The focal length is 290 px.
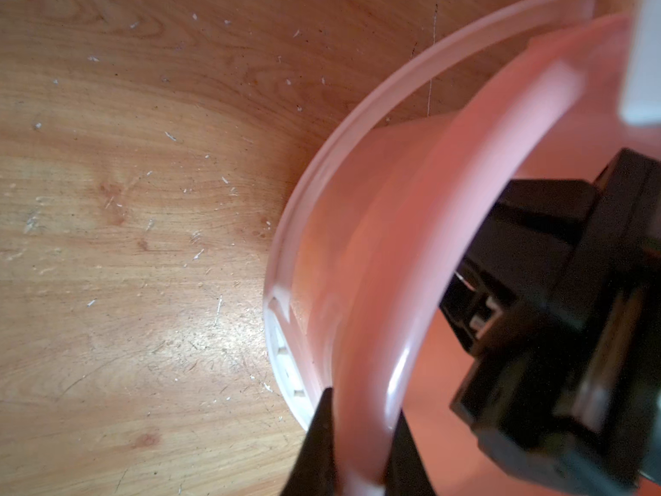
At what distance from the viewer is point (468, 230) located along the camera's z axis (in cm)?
5.9

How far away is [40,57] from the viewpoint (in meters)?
0.168

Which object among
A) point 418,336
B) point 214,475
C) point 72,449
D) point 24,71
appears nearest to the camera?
point 418,336

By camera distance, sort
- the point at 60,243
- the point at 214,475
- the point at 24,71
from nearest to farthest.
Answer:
the point at 24,71 < the point at 60,243 < the point at 214,475

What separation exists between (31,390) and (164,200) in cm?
13.8

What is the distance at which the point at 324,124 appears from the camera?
9.10 inches

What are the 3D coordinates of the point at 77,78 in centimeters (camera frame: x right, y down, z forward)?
(-14.1, -9.0, 17.5)

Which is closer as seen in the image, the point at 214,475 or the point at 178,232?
the point at 178,232

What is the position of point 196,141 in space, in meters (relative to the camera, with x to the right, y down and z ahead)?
(-0.089, -0.068, 0.203)

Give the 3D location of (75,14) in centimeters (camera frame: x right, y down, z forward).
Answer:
(-13.8, -11.9, 16.8)

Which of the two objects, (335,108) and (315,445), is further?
(335,108)

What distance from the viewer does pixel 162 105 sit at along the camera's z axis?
19.1 cm

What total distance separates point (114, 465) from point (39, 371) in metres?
0.088

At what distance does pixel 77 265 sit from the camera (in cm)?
19.6

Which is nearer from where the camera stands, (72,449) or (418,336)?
(418,336)

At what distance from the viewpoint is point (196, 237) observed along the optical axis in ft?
0.713

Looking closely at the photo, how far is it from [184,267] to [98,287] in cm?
4.9

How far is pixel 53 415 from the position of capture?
212 mm

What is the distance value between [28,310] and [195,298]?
0.287 ft

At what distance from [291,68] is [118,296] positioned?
0.625ft

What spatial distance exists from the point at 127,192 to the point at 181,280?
64 millimetres

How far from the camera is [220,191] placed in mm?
215

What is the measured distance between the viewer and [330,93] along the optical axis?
0.227 meters
